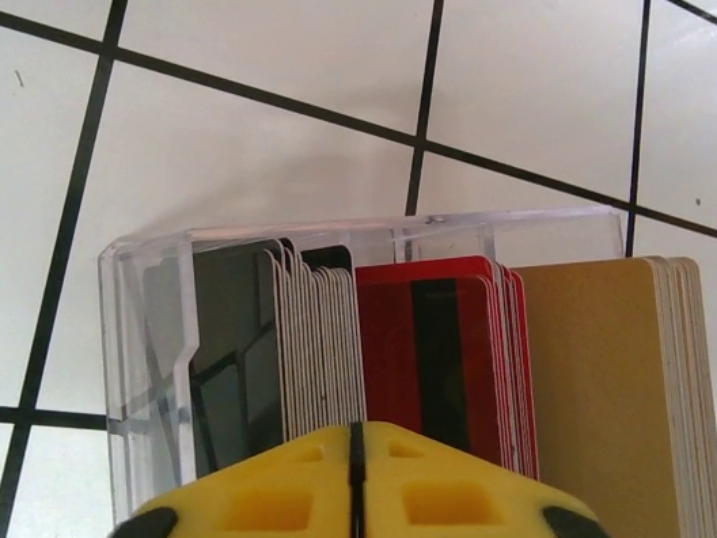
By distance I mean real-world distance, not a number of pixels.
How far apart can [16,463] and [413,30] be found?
17.6 cm

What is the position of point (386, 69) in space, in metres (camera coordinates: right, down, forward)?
(0.009, -0.067, 0.179)

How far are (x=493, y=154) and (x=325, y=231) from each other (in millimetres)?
72

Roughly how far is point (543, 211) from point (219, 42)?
0.420 feet

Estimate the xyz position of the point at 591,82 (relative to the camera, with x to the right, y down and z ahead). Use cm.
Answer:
(9.4, -7.5, 21.5)

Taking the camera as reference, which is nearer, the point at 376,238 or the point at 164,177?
the point at 164,177

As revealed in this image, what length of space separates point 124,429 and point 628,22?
244 millimetres

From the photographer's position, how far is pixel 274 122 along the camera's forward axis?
16.3 cm

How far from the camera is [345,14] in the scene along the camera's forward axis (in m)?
0.17

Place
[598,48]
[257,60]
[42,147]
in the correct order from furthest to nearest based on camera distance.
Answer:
[598,48] > [257,60] > [42,147]

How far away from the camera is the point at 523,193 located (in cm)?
19.8

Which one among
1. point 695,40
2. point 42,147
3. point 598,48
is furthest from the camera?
point 695,40

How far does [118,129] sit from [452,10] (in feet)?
0.40

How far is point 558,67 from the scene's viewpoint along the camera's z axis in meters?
0.21

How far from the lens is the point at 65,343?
0.14m

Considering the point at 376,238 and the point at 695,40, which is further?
the point at 695,40

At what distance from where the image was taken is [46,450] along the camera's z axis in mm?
135

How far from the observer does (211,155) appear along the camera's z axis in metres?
0.15

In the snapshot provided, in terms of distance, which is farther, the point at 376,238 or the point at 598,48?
the point at 598,48

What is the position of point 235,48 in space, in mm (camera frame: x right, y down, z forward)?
(-37, -67, 159)

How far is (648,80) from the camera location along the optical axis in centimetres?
22.8

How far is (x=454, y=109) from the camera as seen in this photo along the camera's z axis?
0.619 ft
